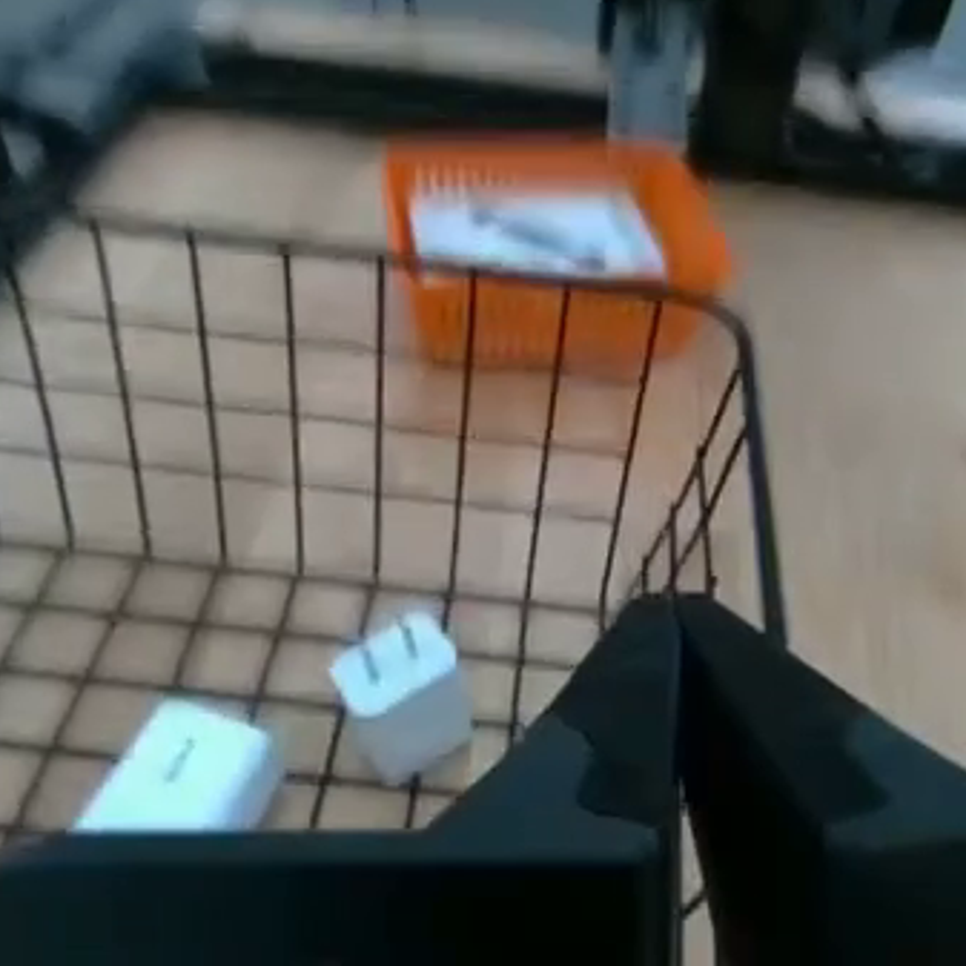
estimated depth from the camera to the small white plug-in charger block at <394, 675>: 26.8cm
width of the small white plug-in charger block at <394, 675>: 3.3cm
